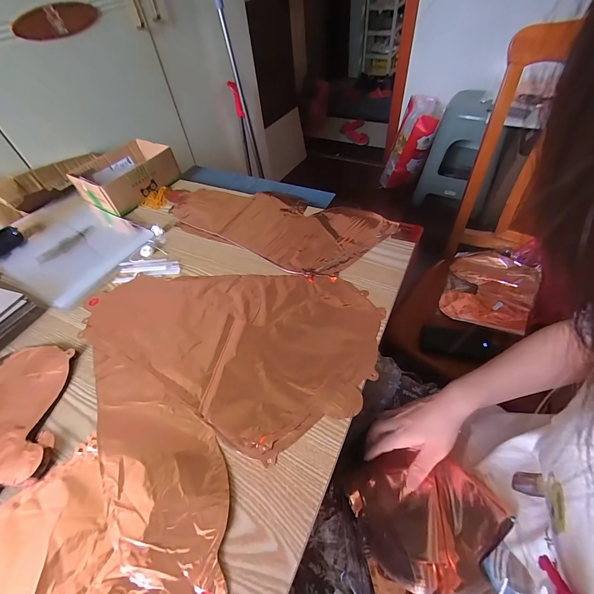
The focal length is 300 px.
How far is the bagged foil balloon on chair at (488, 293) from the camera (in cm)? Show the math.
Edges: (447, 276), (533, 304)
Actual size across the view ~ 24.7 cm
Size in pixels = sqrt((533 - 447)**2 + (304 - 276)**2) = 90 px
Depth = focal length * actual size / size in pixels = 300 * 24.7 / 90 = 82.3 cm
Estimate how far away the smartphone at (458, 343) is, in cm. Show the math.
Edges: (418, 343), (497, 348)
Actual size across the view ~ 19.5 cm
Size in pixels = sqrt((497 - 418)**2 + (348 - 343)**2) = 79 px
Depth = focal length * actual size / size in pixels = 300 * 19.5 / 79 = 74.1 cm
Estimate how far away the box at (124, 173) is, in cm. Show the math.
Edges: (86, 200), (170, 147)
Actual size across the view ~ 22.0 cm
Size in pixels = sqrt((170 - 86)**2 + (200 - 147)**2) = 99 px
Depth = focal length * actual size / size in pixels = 300 * 22.0 / 99 = 66.7 cm
